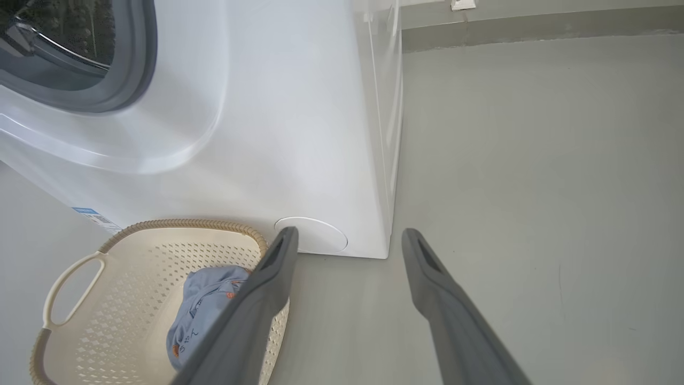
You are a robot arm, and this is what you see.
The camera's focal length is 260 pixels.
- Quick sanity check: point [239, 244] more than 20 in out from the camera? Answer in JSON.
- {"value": false}
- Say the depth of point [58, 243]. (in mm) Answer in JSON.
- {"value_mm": 614}
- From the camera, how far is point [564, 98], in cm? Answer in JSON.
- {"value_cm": 55.2}
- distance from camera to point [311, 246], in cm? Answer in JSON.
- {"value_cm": 39.7}
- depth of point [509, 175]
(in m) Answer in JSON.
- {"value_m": 0.459}
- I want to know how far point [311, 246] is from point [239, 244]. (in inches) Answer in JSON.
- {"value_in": 4.1}
